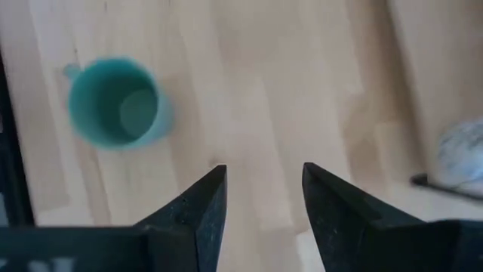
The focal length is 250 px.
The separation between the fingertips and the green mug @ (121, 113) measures 27.2 cm.
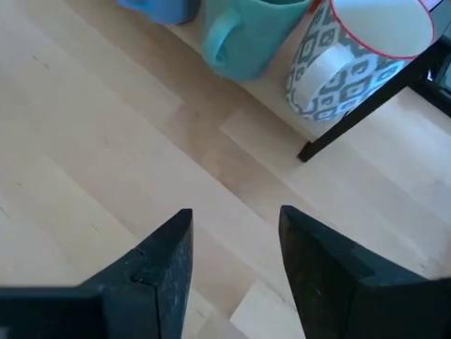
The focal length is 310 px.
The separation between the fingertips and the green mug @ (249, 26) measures 18.1 cm.
